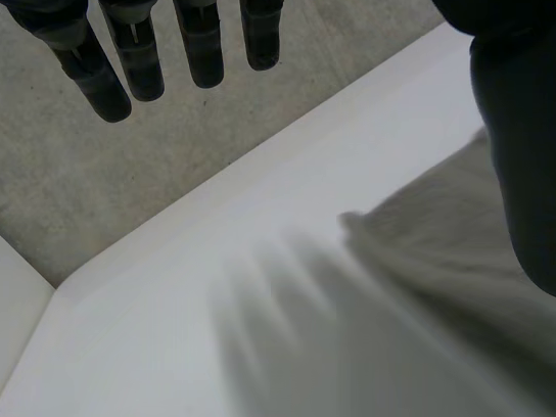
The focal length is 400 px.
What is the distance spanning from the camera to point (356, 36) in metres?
0.637

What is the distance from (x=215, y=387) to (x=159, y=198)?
452 mm

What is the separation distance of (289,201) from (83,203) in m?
0.380

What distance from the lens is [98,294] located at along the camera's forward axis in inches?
18.18

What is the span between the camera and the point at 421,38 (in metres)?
0.656

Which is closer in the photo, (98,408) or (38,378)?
(98,408)

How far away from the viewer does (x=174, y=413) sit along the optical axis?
21.9cm

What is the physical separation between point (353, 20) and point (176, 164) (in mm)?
353

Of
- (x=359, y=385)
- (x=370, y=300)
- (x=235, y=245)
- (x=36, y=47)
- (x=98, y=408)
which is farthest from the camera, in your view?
(x=36, y=47)

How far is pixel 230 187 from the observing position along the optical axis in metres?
0.523

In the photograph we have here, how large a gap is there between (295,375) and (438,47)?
20.09 inches

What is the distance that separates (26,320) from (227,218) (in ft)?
1.027

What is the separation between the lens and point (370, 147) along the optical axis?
387 mm

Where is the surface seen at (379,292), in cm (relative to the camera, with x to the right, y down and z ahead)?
(5.4, 4.5, 21.2)

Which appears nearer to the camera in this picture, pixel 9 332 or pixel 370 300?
pixel 370 300

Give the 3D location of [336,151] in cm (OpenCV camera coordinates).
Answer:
(6.2, -6.0, 42.7)

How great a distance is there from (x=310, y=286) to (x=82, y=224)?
1.597 feet

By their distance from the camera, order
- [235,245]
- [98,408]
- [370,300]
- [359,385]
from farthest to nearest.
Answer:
[235,245] > [98,408] > [370,300] > [359,385]

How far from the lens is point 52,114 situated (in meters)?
0.558

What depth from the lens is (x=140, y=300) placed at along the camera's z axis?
0.374 metres

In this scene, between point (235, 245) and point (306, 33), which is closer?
point (235, 245)

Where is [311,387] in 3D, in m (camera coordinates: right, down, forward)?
(0.016, 0.084, 0.185)

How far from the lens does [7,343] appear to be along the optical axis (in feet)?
1.484
